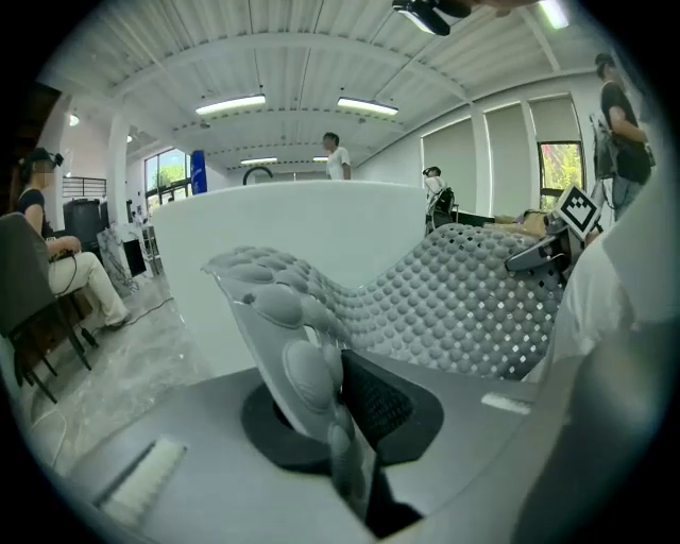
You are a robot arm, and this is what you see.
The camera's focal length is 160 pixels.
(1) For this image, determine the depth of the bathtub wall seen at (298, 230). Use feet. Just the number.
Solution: 1.1
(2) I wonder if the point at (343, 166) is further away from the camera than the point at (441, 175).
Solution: nope
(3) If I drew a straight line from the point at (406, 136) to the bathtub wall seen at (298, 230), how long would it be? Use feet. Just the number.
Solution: 16.8
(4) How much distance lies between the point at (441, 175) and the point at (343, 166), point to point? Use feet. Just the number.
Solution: 8.7
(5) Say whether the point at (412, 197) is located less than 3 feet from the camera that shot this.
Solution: yep
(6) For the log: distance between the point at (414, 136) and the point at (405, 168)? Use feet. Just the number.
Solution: 3.0
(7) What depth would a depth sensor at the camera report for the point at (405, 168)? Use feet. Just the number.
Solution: 12.6
